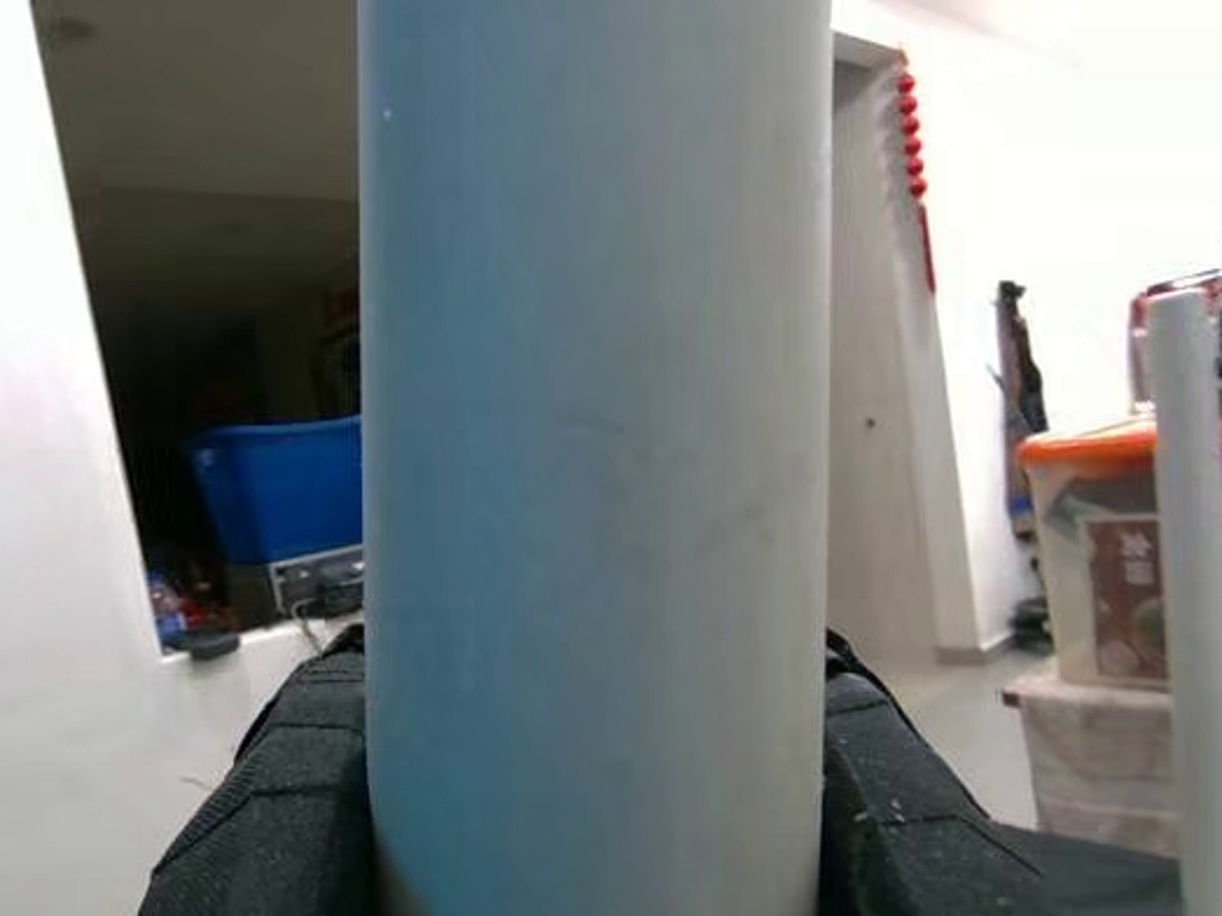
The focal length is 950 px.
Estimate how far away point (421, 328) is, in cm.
6.3
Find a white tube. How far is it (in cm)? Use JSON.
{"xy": [596, 174], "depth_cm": 5.8}
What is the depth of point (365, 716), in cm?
7.0
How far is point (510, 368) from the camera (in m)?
0.060
